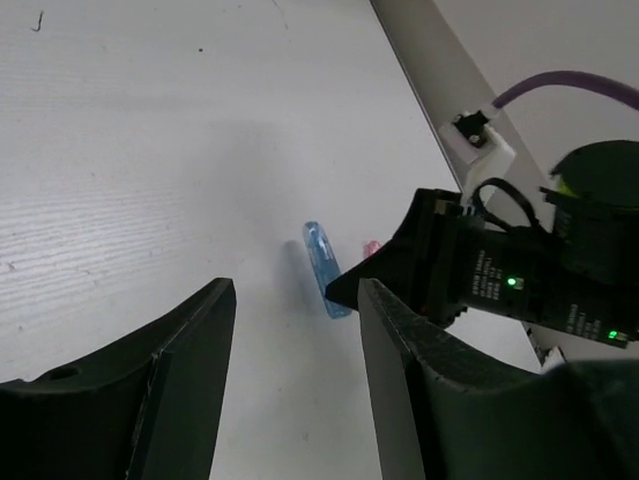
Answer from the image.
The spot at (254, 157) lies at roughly 405 millimetres from the camera.
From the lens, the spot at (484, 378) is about 67 millimetres away.
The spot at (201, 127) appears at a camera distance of 373 millimetres.
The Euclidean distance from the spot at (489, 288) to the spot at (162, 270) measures 214 millimetres.
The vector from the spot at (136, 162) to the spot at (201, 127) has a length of 74 millimetres.
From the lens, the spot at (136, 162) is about 318 millimetres away.
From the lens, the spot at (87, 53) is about 320 millimetres away.
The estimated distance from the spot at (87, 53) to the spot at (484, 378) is 354 millimetres.
